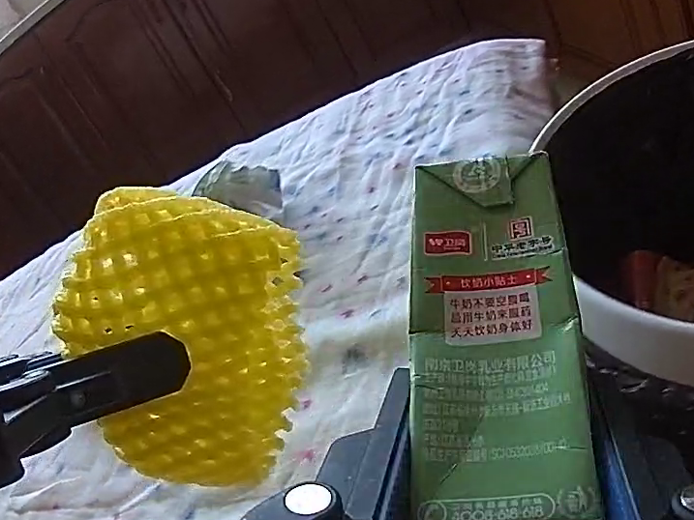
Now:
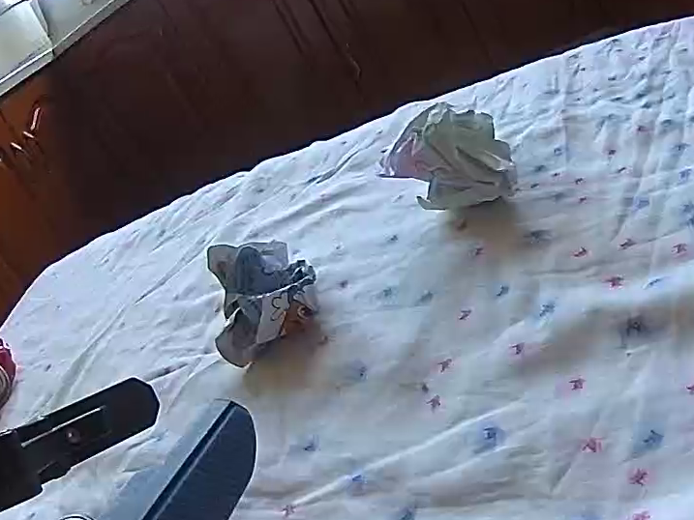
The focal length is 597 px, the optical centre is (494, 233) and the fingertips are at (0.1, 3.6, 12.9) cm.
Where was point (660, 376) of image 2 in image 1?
[366, 396]
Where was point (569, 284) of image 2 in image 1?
[314, 317]
